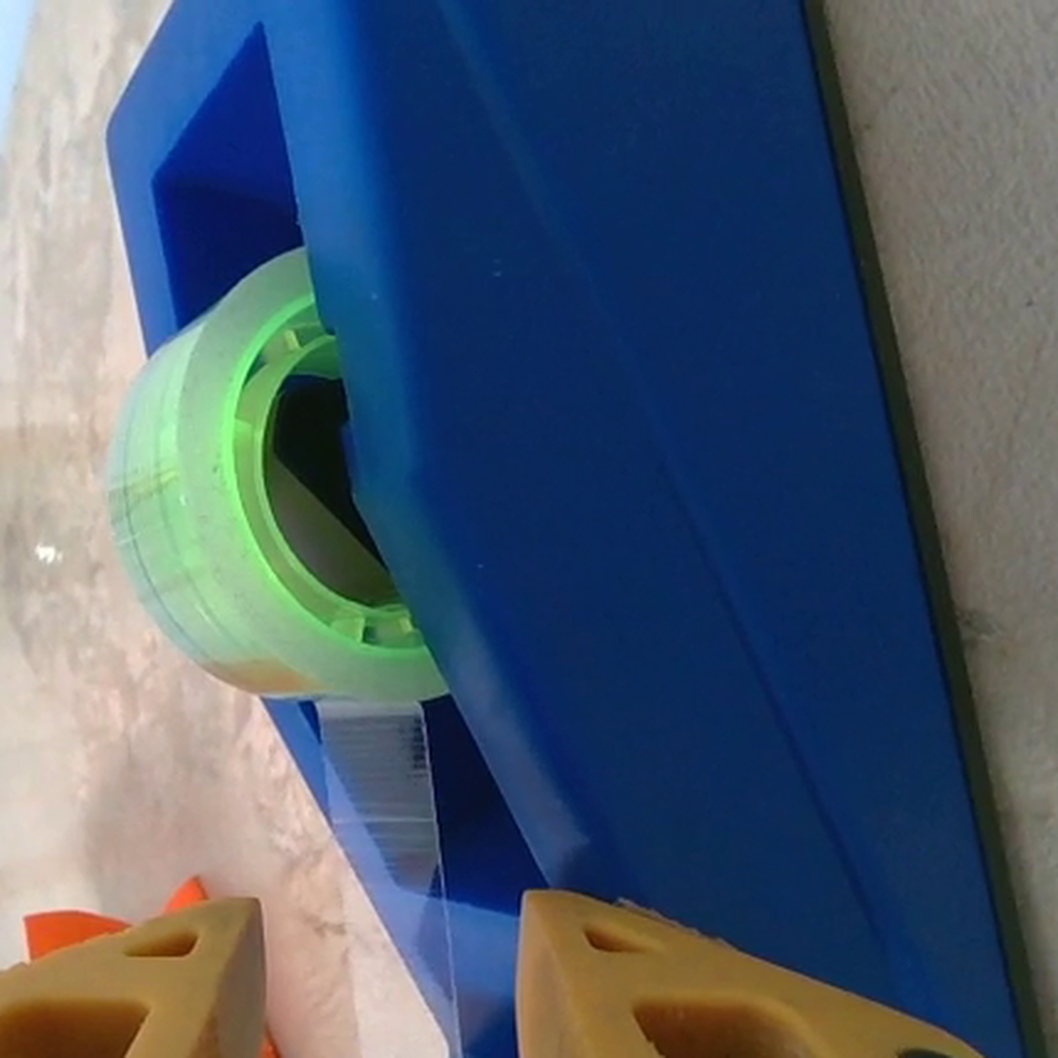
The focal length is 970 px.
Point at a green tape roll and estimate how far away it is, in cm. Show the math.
Location: (260, 578)
Edges: (190, 327), (305, 697)
Span in pixels = sqrt((305 - 190)^2 + (697 - 327)^2) = 387 px
True span ≈ 3.5 cm
Depth = focal length * true span / span in pixels = 970 * 3.5 / 387 = 8.8 cm
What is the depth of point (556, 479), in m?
0.081
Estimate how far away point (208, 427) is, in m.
0.083
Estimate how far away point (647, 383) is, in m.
0.086
